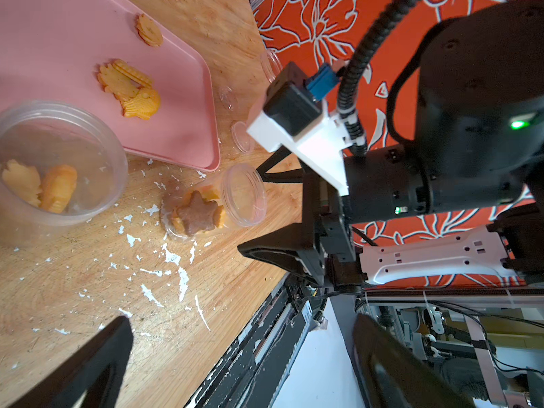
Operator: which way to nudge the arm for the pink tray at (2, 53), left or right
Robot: Confirmed: left.
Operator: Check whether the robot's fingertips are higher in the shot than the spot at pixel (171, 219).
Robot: No.
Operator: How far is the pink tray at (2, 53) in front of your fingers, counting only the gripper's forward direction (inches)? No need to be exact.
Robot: 7 inches ahead.
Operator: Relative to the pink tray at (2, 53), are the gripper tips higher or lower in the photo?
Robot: The gripper tips are lower in the photo.
